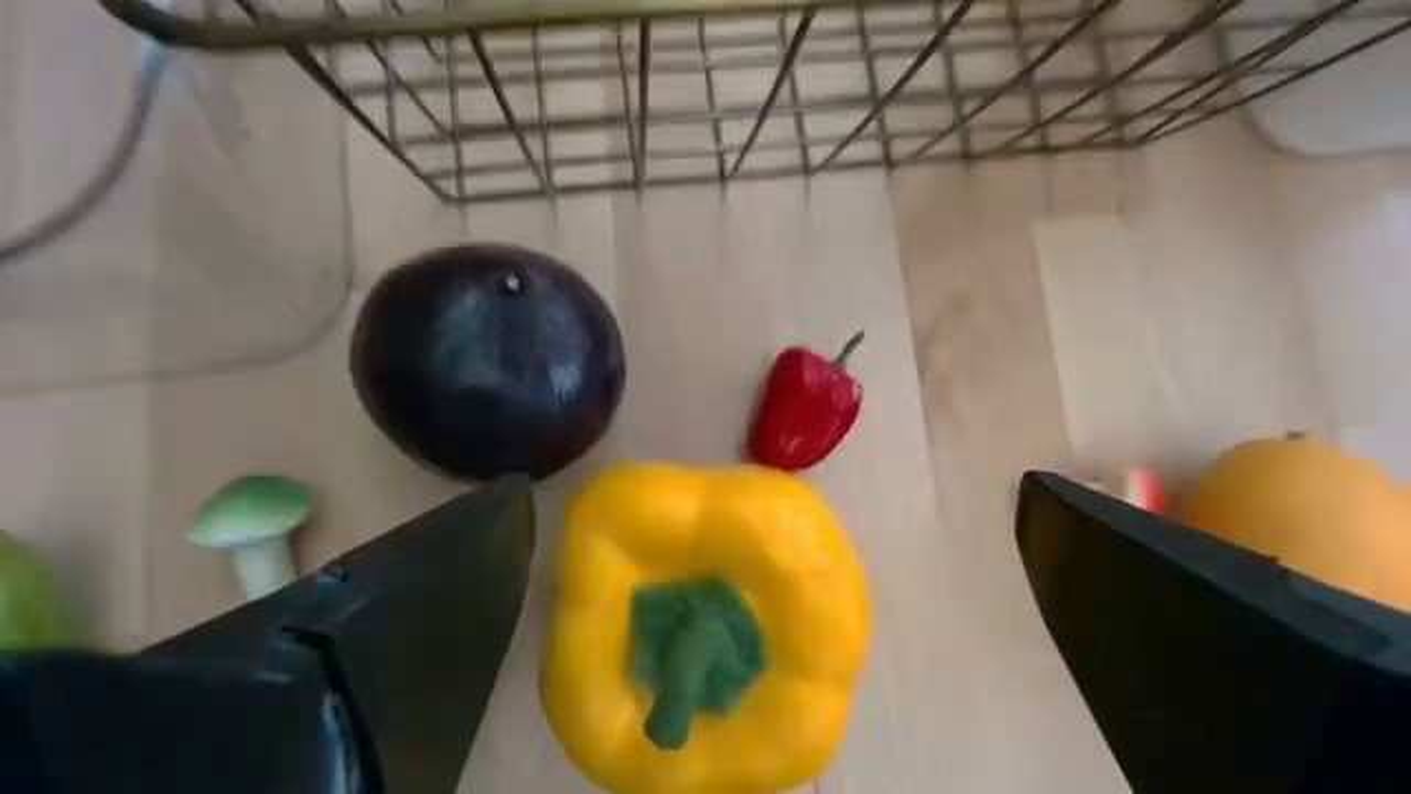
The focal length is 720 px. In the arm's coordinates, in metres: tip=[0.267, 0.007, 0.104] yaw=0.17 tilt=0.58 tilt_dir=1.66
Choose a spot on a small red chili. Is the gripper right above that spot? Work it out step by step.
Small red chili: pixel (805, 406)
Going straight down, the gripper lands at: (749, 532)
Gap right in the image ≈ 0.020 m
Gap up in the image ≈ 0.036 m
Image right, in the arm's axes = (cos(yaw), sin(yaw)) = (cos(0.17), sin(0.17)) = (0.986, 0.169)
Image up, in the arm's axes = (-sin(yaw), cos(yaw)) = (-0.169, 0.986)
Move = gap right * image right + gap up * image up = 0.020 * (0.986, 0.169) + 0.036 * (-0.169, 0.986) = (0.014, 0.039) m
Target = tip + move = (0.267, 0.007) + (0.014, 0.039) = (0.281, 0.046) m
Distance to move = sqrt(0.014^2 + 0.039^2) = 0.041 m
Lined up (within 0.02 m)? 0.041 >= 0.02, so no
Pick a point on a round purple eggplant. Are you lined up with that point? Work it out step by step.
Round purple eggplant: pixel (488, 360)
Going straight down, the gripper lands at: (749, 532)
Gap right in the image ≈ -0.059 m
Gap up in the image ≈ 0.040 m
Image right, in the arm's axes = (cos(yaw), sin(yaw)) = (cos(0.17), sin(0.17)) = (0.986, 0.169)
Image up, in the arm's axes = (-sin(yaw), cos(yaw)) = (-0.169, 0.986)
Move = gap right * image right + gap up * image up = -0.059 * (0.986, 0.169) + 0.040 * (-0.169, 0.986) = (-0.065, 0.029) m
Target = tip + move = (0.267, 0.007) + (-0.065, 0.029) = (0.202, 0.036) m
Distance to move = sqrt((-0.065)^2 + 0.029^2) = 0.071 m
Lined up (within 0.02 m)? 0.071 >= 0.02, so no
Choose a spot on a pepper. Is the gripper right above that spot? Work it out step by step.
Pepper: pixel (704, 618)
Going straight down, the gripper lands at: (749, 532)
Gap right in the image ≈ -0.010 m
Gap up in the image ≈ -0.017 m
Image right, in the arm's axes = (cos(yaw), sin(yaw)) = (cos(0.17), sin(0.17)) = (0.986, 0.169)
Image up, in the arm's axes = (-sin(yaw), cos(yaw)) = (-0.169, 0.986)
Move = gap right * image right + gap up * image up = -0.010 * (0.986, 0.169) + (-0.017) * (-0.169, 0.986) = (-0.007, -0.018) m
Target = tip + move = (0.267, 0.007) + (-0.007, -0.018) = (0.260, -0.011) m
Distance to move = sqrt((-0.007)^2 + (-0.018)^2) = 0.019 m
Lined up (within 0.02 m)? 0.019 < 0.02, so yes
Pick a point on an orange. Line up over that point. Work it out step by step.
Orange: pixel (1301, 512)
Going straight down, the gripper lands at: (749, 532)
Gap right in the image ≈ 0.150 m
Gap up in the image ≈ 0.007 m
Image right, in the arm's axes = (cos(yaw), sin(yaw)) = (cos(0.17), sin(0.17)) = (0.986, 0.169)
Image up, in the arm's axes = (-sin(yaw), cos(yaw)) = (-0.169, 0.986)
Move = gap right * image right + gap up * image up = 0.150 * (0.986, 0.169) + 0.007 * (-0.169, 0.986) = (0.147, 0.032) m
Target = tip + move = (0.267, 0.007) + (0.147, 0.032) = (0.414, 0.039) m
Distance to move = sqrt(0.147^2 + 0.032^2) = 0.150 m
Already lined up (within 0.02 m)? 0.150 >= 0.02, so no
